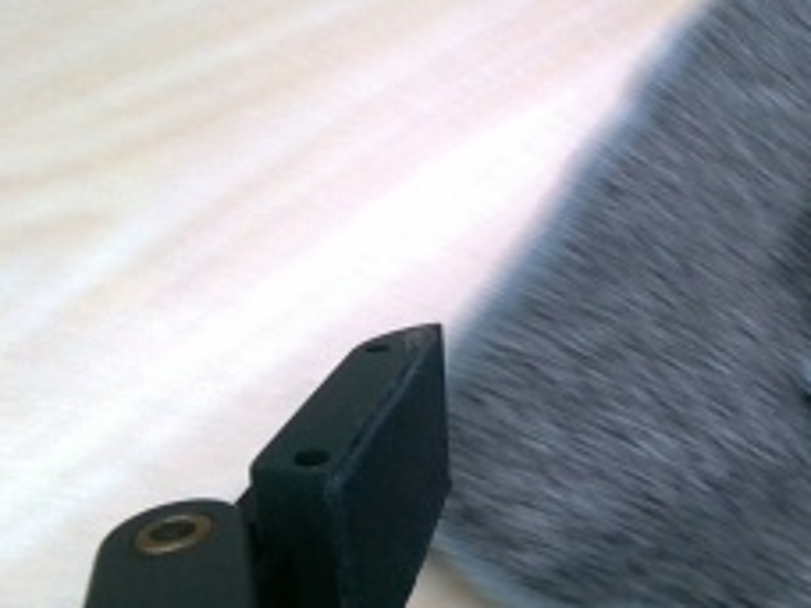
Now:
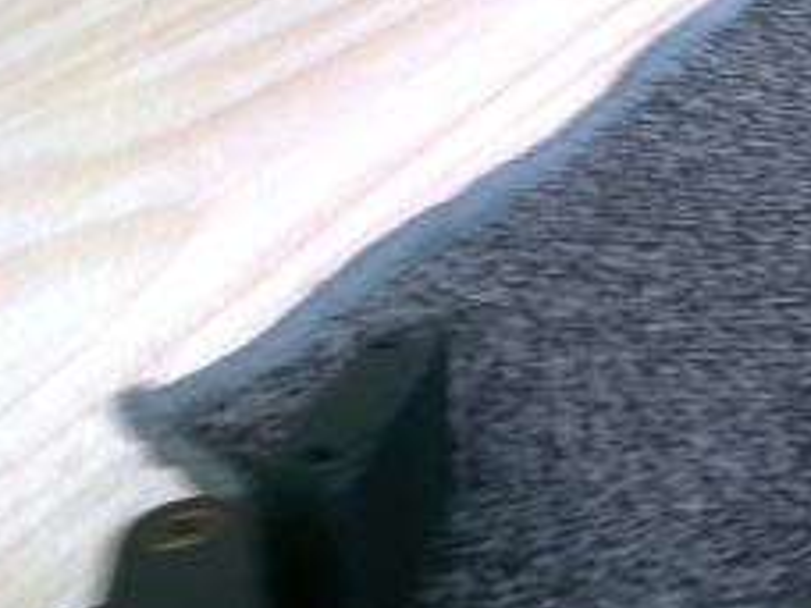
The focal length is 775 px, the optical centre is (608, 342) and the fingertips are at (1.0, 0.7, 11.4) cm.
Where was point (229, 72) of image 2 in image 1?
[130, 118]
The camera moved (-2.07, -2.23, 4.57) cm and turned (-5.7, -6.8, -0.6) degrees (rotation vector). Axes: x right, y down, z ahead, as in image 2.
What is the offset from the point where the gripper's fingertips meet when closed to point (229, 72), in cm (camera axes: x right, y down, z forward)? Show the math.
In image 1: (130, 118)
Lens distortion: small
With the camera's turn undone = (130, 118) rotated by (5.7, 6.8, 0.6) degrees = (238, 44)
Disparity in y = 44 - 72 = -28 px
Pixels from centre = 44 - 342 = -298 px
Depth = (focal length * move down - pixels from centre * move ahead) / disparity = (775 * (-2.23) - (-298) * 4.57) / (-28) = (-1728.25 - (-1361.86)) / (-28) = -366.39 / (-28) = 13.1 cm
Right of the camera = (x - centre x) * depth / focal length = (229 - 608) * 13.1 / 775 = -6.4 cm
Down from the camera = (y - centre y) * depth / focal length = (72 - 342) * 13.1 / 775 = -4.6 cm
From the fingertips = (right, down, depth) - fingertips = (-6.4, -4.6, 13.1) - (1.0, 0.7, 11.4) = (-7.4, -5.3, 1.7) cm
Between the fingers? no
